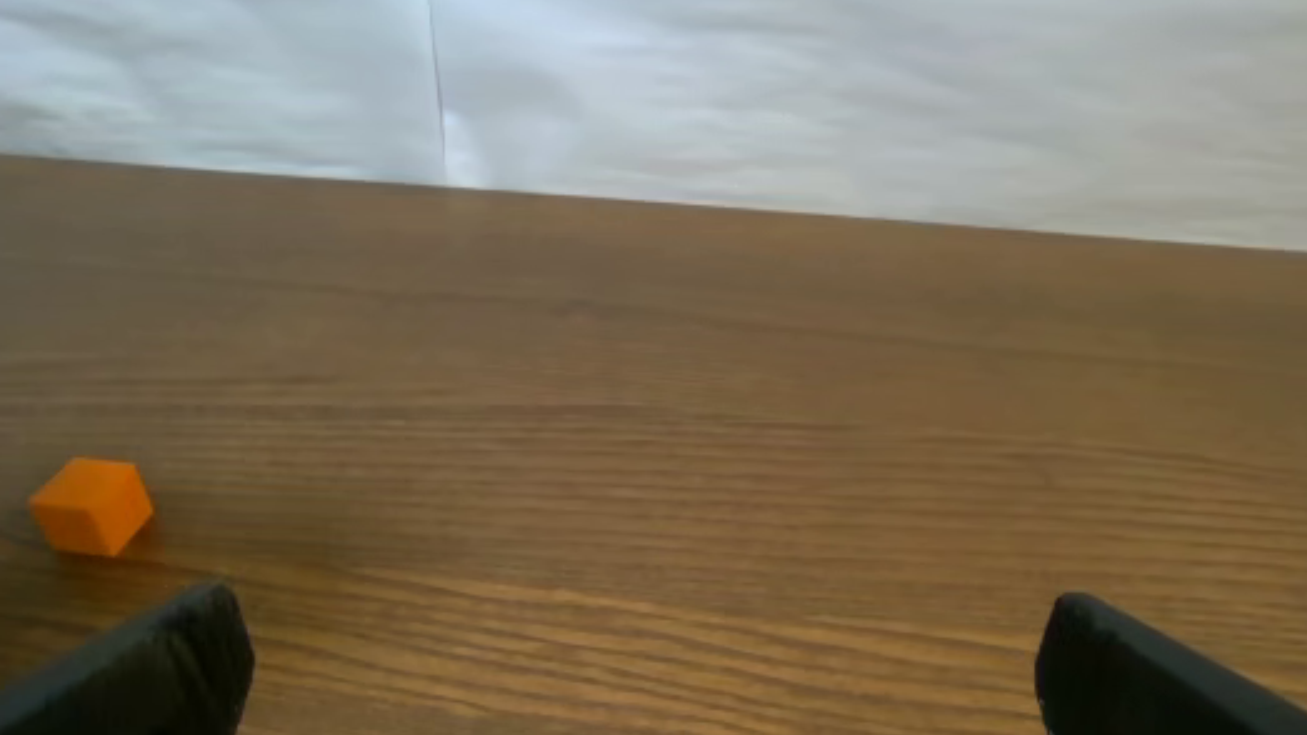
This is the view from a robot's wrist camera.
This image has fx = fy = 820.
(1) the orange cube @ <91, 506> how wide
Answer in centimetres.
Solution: 4.3 cm
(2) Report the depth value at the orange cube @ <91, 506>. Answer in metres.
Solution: 0.311 m
